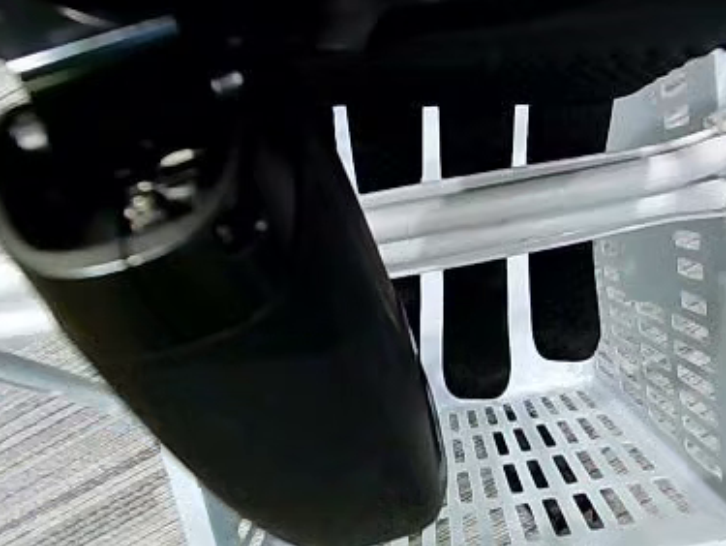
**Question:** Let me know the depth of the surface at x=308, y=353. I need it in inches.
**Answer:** 2.6 in

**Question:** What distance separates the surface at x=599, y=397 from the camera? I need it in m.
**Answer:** 0.371 m

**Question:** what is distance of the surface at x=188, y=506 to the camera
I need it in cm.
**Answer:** 25.3 cm

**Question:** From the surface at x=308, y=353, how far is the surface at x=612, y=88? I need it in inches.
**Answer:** 2.3 in

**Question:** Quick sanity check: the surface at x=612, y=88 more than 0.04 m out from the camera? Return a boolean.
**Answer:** true

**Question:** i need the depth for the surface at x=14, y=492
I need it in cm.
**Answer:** 69.0 cm

